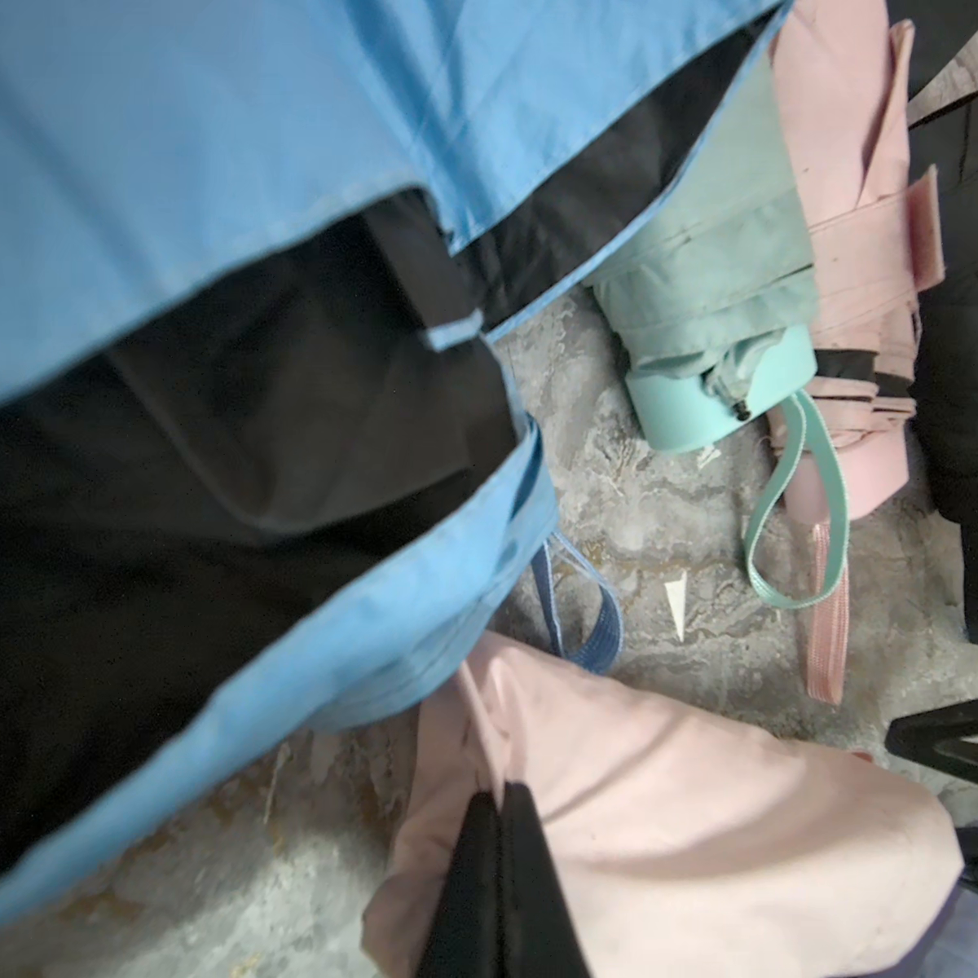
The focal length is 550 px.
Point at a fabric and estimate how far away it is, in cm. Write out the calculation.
Pixel: (973, 361)
Edges: (970, 95), (973, 641)
Apparent size = sqrt((973 - 970)^2 + (641 - 95)^2) = 546 px
Actual size ≈ 22.4 cm
Distance = focal length * actual size / apparent size = 550 * 22.4 / 546 = 22.6 cm
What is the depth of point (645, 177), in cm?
10.9
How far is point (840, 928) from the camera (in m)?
0.124
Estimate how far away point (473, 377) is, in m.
0.072
